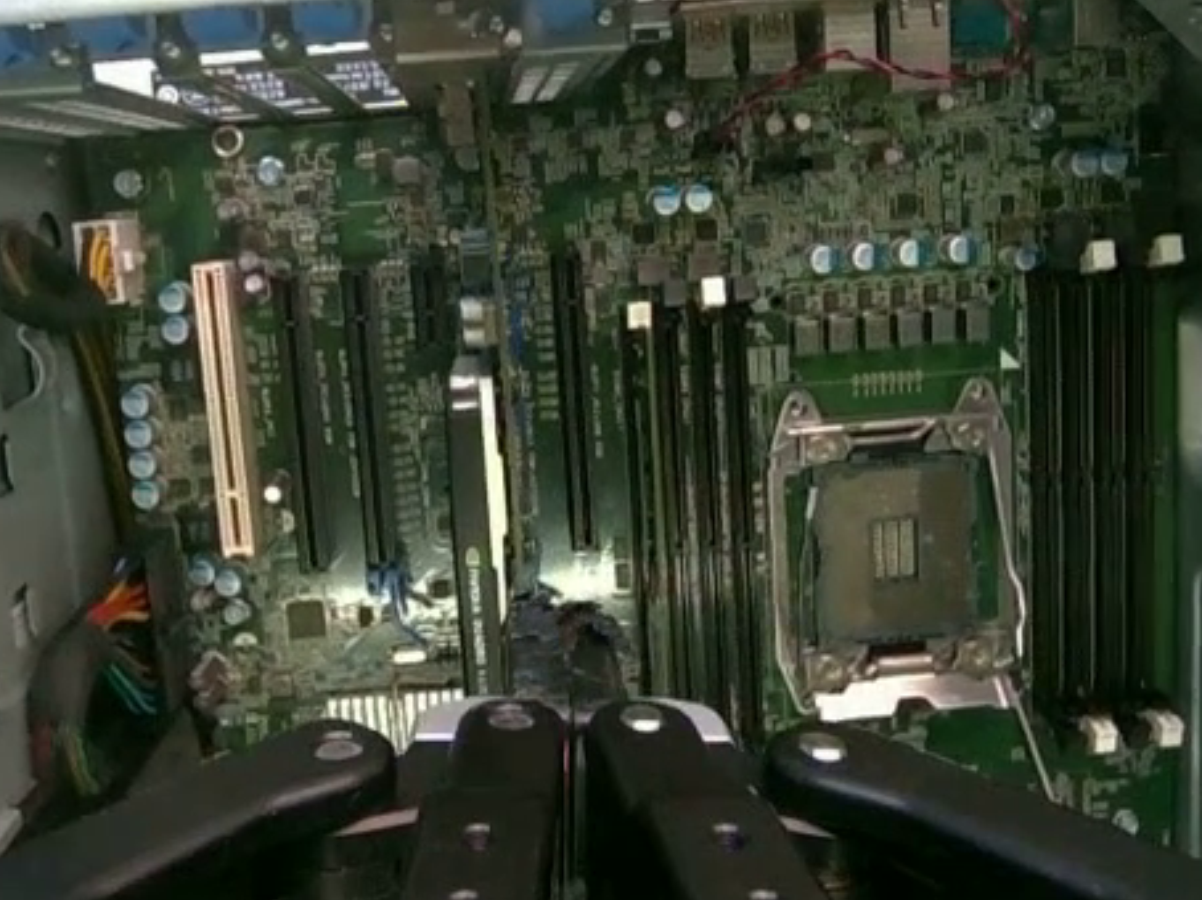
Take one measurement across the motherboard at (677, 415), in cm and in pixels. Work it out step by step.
Actual span: about 31.9 cm
Edge pixels: (126, 419), (1175, 413)
Span in the image = sqrt((1175 - 126)^2 + (419 - 413)^2) = 1049 px
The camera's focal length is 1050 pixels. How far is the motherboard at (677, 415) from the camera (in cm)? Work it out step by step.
Distance = focal length * actual span / span in the image = 1050 * 31.9 / 1049 = 31.9 cm
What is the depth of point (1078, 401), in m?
0.32
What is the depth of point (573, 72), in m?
0.23
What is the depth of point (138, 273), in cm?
30.2
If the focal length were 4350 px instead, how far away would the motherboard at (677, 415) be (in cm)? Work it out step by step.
Distance = focal length * actual span / span in the image = 4350 * 31.9 / 1049 = 132.3 cm
